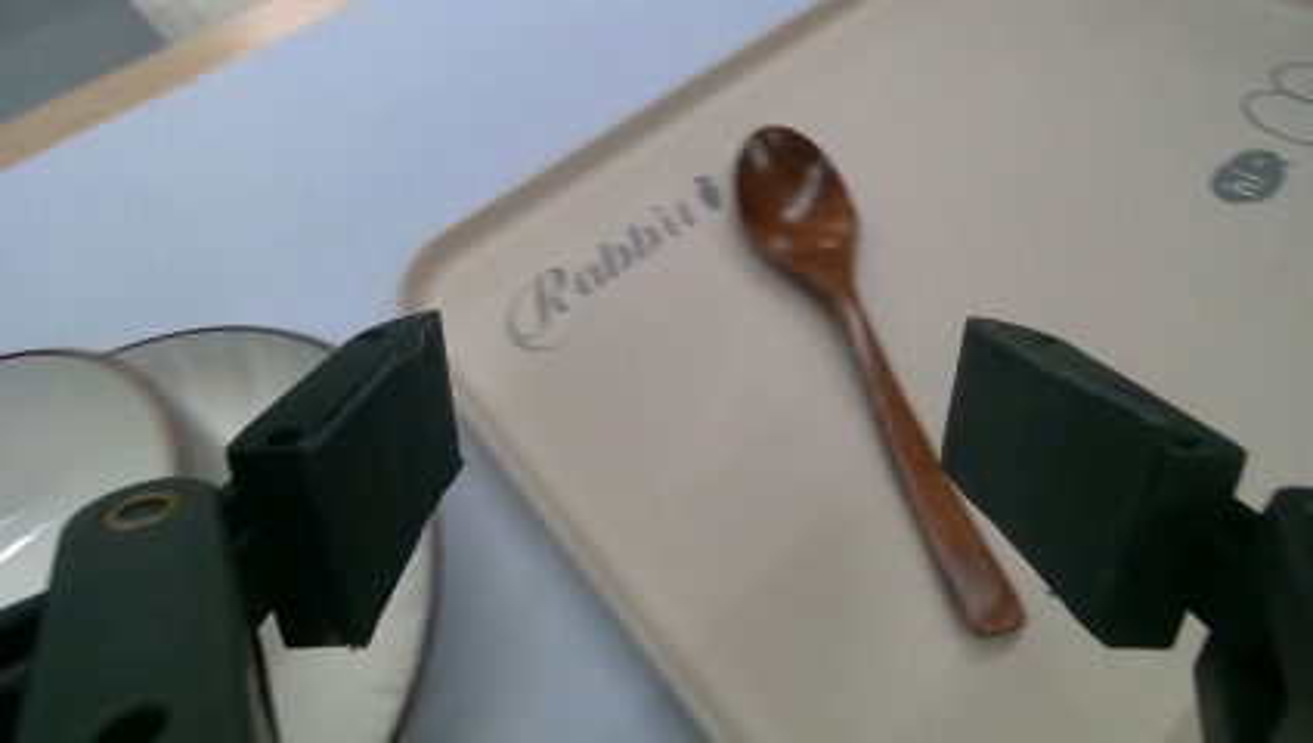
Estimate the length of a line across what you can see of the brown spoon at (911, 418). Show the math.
Real span ~ 18.4 cm
Opposite edges: (755, 134), (1024, 621)
Span in pixels = sqrt((1024 - 755)**2 + (621 - 134)**2) = 556 px
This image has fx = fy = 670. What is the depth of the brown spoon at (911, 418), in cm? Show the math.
Distance = focal length * real span / span in pixels = 670 * 18.4 / 556 = 22.2 cm
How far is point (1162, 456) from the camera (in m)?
0.071
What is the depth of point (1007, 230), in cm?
23.8
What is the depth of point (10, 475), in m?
0.170
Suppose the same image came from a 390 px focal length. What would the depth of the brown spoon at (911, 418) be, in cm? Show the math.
Distance = focal length * real span / span in pixels = 390 * 18.4 / 556 = 12.9 cm
